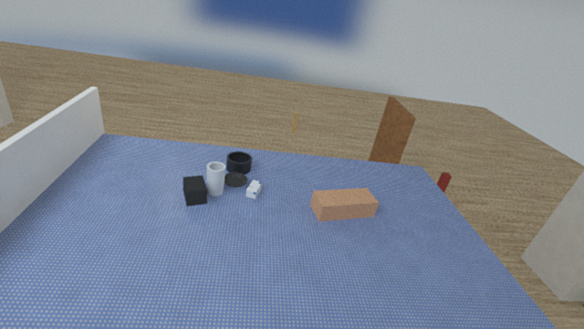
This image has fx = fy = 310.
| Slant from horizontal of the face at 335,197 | 0 degrees |
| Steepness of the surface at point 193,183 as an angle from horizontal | 0 degrees |
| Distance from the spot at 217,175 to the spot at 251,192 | 12.2 centimetres |
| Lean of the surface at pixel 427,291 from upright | 90 degrees |
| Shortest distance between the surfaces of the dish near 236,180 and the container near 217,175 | 2.0 centimetres |
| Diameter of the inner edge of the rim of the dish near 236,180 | 7.7 centimetres |
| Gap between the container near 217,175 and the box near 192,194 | 0.9 centimetres |
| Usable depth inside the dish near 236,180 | 1.2 centimetres |
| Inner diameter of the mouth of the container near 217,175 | 4.6 centimetres |
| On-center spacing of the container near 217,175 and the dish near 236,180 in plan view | 8.8 centimetres |
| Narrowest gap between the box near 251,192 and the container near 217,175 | 7.5 centimetres |
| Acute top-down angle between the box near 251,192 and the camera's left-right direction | 77 degrees |
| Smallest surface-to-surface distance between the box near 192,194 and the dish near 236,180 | 7.3 centimetres |
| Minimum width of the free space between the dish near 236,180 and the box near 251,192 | 2.0 centimetres |
